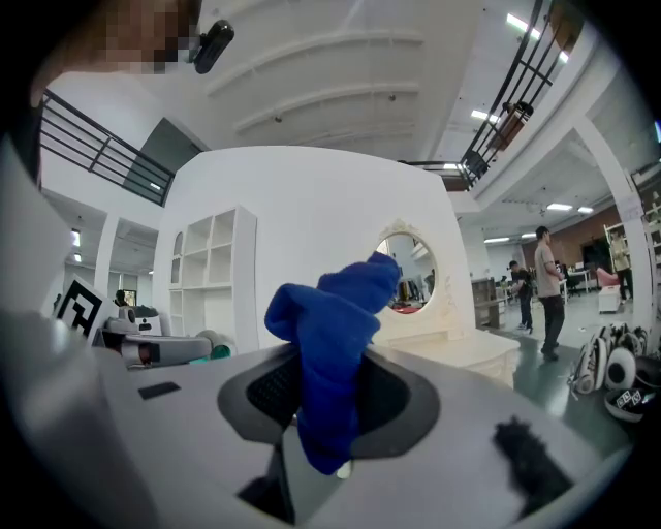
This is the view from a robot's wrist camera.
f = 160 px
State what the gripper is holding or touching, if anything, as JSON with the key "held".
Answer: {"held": "blue cloth"}
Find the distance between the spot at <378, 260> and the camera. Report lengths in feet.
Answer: 0.3
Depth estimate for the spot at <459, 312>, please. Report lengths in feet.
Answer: 2.9
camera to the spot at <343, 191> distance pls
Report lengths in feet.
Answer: 4.0
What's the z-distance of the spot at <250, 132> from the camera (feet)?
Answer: 11.9
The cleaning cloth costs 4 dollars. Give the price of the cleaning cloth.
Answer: The cleaning cloth costs 4 dollars.
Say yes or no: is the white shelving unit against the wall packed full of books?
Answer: No, it looks empty.
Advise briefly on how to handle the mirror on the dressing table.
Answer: Hold it by the frame and avoid knocking the glass.
